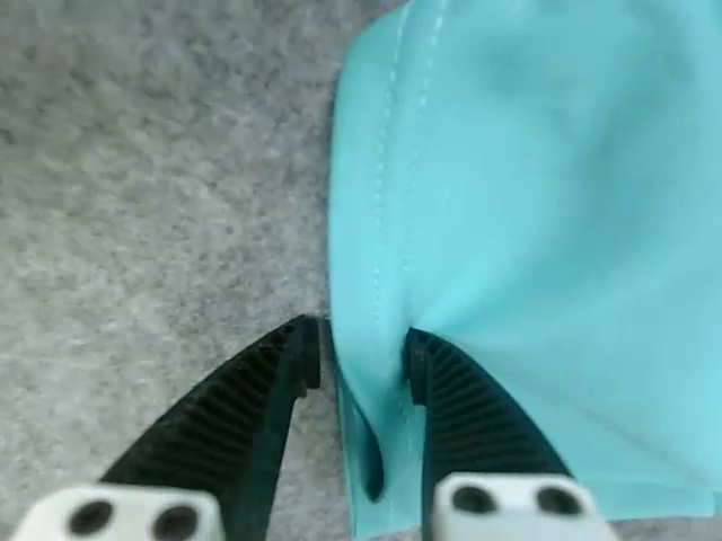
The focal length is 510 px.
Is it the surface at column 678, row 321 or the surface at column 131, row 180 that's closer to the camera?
Going with the surface at column 131, row 180.

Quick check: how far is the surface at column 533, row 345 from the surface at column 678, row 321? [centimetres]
I get 3.8 cm.

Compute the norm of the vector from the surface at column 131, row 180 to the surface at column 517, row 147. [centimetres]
Around 8.4 cm, point to point.

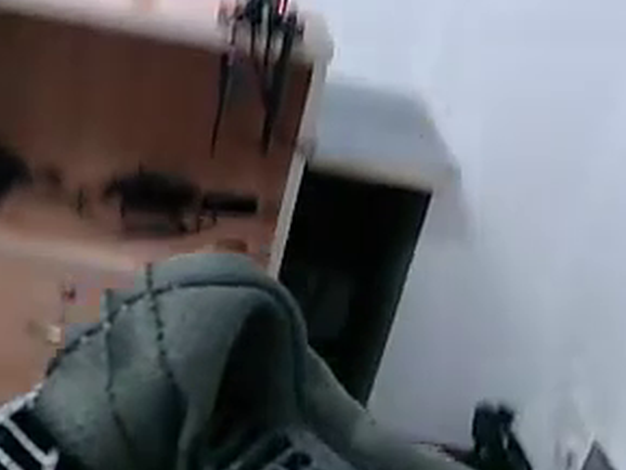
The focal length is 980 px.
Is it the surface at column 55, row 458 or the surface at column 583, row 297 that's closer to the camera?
Going with the surface at column 55, row 458.

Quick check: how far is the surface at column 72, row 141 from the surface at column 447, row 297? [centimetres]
I get 70.8 cm.

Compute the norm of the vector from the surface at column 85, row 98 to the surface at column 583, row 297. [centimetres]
Around 79.8 cm, point to point.

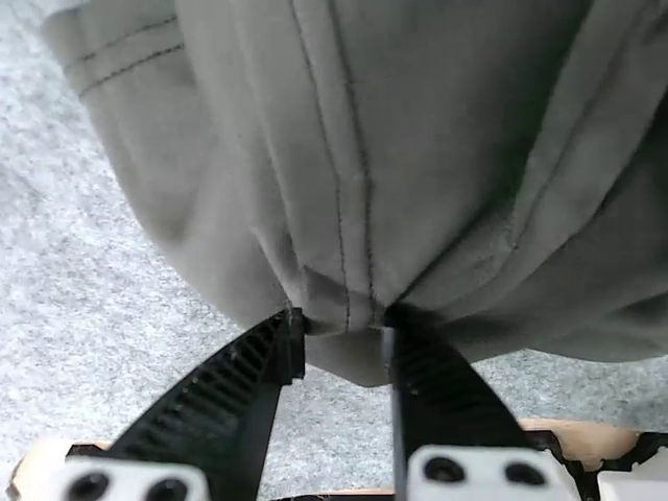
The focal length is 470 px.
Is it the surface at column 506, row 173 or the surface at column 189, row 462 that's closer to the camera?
Going with the surface at column 189, row 462.

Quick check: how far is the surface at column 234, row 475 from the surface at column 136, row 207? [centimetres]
I get 9.9 cm.

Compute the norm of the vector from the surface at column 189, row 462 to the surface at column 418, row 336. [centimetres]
Around 5.8 cm, point to point.

